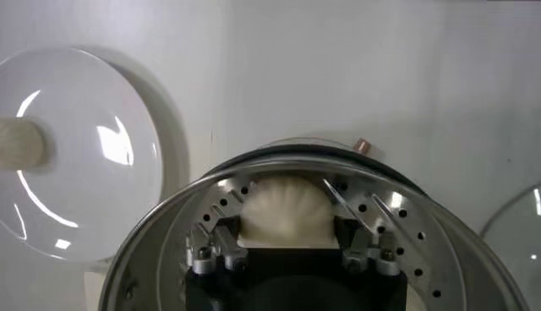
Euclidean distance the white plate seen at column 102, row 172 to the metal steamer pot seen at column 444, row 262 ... 0.455 m
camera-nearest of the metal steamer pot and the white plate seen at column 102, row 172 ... the metal steamer pot
